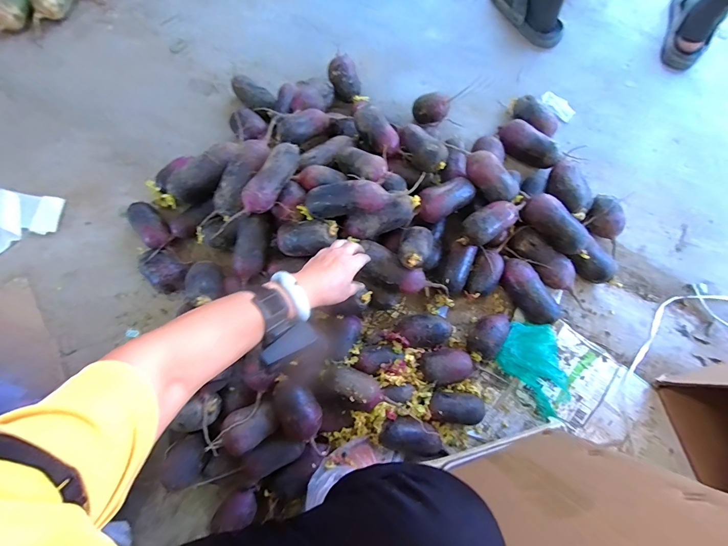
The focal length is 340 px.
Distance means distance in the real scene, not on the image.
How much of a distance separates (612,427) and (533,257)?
0.348m

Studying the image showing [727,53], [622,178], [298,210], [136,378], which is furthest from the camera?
[727,53]

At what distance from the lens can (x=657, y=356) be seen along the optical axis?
2.227ft

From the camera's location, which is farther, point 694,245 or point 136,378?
point 694,245

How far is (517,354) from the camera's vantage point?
2.097ft

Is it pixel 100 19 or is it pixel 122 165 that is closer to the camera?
pixel 122 165

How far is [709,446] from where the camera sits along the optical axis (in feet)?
1.964

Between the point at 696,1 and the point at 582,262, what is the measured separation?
2.535 feet

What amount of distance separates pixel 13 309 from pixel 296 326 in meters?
0.723

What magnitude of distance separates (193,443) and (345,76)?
789 millimetres

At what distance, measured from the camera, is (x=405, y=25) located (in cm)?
86.9

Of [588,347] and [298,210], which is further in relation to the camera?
[588,347]

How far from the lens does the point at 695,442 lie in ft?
2.043

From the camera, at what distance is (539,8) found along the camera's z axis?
0.811 meters

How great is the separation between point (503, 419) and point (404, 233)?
0.401 meters

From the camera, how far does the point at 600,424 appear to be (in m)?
0.634

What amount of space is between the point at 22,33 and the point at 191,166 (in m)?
0.695

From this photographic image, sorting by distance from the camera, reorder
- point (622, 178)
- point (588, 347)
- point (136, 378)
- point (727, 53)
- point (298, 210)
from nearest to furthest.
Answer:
point (136, 378), point (298, 210), point (588, 347), point (622, 178), point (727, 53)

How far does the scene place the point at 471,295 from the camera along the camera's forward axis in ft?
2.213

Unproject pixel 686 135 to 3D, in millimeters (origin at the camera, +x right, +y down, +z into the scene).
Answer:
(762, -325, 797)

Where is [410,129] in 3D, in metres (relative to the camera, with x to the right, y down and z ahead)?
(0.093, -0.290, 0.680)

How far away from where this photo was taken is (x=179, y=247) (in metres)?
0.720

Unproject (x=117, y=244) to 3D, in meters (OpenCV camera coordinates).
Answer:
(-0.536, -0.062, 0.735)
